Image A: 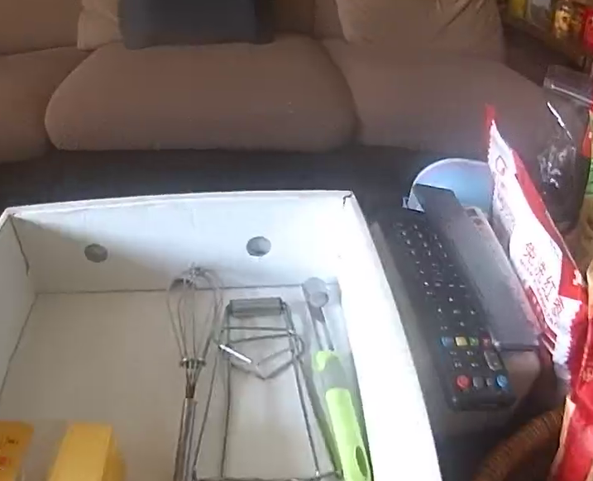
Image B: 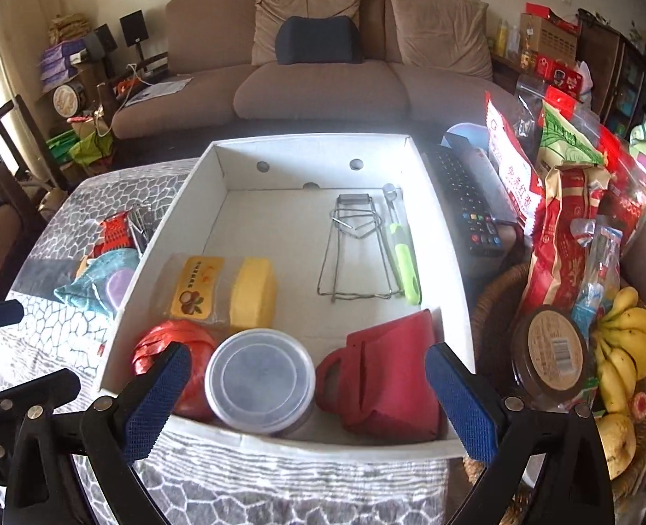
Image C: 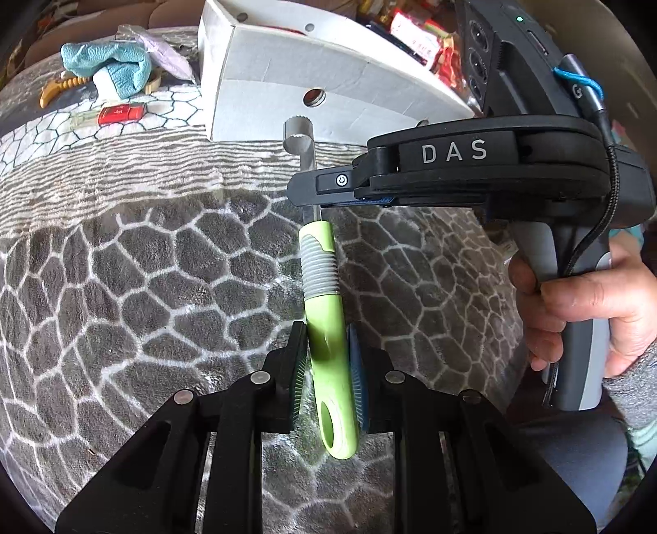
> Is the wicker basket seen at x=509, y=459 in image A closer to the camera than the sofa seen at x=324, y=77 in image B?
yes
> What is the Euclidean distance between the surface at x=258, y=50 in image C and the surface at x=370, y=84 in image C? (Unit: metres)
0.102 metres
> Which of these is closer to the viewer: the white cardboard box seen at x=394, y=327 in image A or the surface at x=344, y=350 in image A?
the white cardboard box seen at x=394, y=327 in image A
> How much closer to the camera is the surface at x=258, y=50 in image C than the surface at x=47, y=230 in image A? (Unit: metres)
0.297 metres
